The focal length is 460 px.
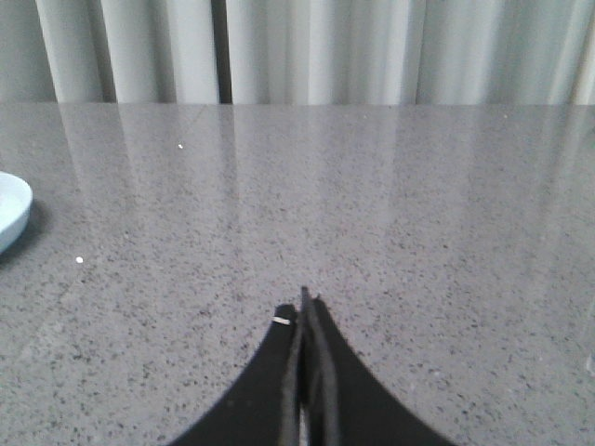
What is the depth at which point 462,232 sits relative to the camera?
0.33 metres

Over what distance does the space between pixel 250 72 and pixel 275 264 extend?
0.44m

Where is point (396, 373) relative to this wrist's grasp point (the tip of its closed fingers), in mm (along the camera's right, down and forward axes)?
(44, 43, 96)

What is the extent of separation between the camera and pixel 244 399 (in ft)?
0.24

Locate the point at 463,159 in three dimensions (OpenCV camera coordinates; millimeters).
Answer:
(173, -54, 471)

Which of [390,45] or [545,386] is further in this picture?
[390,45]

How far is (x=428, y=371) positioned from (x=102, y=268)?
0.661 ft

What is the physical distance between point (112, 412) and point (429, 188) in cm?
30.5

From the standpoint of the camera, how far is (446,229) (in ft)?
1.11

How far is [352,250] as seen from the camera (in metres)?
0.31

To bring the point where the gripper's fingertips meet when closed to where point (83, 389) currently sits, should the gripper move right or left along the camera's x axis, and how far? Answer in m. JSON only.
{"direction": "left", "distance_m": 0.096}

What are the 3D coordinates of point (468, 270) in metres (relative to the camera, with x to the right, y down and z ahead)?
(0.109, 0.037, 0.289)

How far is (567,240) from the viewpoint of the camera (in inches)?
12.71

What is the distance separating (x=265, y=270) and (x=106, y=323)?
0.10 metres

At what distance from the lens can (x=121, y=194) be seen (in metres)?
0.39

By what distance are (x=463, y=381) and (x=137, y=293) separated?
0.18m

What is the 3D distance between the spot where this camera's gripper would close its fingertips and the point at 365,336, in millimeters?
126

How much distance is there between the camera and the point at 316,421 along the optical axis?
0.07 metres

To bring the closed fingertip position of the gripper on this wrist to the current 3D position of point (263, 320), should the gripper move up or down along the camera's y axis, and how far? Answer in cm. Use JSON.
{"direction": "down", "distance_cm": 2.6}

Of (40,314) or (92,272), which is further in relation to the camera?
(92,272)

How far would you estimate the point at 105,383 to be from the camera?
0.21 m

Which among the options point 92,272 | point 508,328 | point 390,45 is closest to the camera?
point 508,328

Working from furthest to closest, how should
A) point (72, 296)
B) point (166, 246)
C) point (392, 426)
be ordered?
point (166, 246), point (72, 296), point (392, 426)

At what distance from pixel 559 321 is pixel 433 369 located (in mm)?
83

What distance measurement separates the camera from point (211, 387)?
0.672 feet

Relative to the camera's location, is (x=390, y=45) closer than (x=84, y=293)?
No

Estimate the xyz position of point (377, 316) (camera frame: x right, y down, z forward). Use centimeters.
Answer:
(4.5, 5.6, 24.9)
